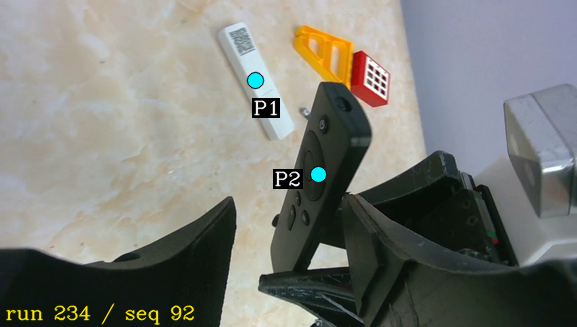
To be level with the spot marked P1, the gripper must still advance twenty-three centimetres.
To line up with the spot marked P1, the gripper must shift left.
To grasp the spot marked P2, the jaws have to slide right.
